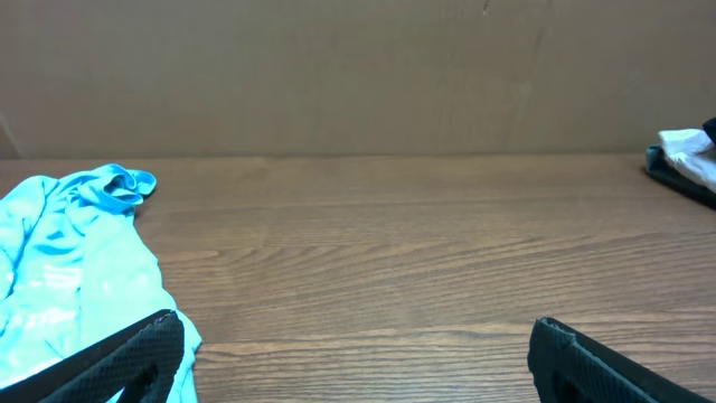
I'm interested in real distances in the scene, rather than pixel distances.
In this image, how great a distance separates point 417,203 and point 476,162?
0.189 m

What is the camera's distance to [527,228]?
17.83 inches

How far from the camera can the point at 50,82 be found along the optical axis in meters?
0.516

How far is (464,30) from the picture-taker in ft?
1.750

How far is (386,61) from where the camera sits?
1.792 ft

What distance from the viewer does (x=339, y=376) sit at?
0.269 m

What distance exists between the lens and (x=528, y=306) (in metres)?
0.339

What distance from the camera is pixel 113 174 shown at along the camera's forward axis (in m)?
0.447

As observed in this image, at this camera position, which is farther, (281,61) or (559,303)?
(281,61)

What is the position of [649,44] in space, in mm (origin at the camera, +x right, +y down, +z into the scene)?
(471, -257, 584)

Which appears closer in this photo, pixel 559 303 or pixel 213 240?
pixel 559 303

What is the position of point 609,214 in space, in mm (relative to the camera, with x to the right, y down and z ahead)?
(341, 16, 492)

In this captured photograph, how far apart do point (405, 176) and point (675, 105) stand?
0.529m

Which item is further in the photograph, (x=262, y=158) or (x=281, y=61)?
(x=262, y=158)

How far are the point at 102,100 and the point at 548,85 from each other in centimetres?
70.4

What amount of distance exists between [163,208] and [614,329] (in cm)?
50.5

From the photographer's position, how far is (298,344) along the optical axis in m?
0.292

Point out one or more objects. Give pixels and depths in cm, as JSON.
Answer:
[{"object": "brown cardboard wall", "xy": [358, 68], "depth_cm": 54.8}]
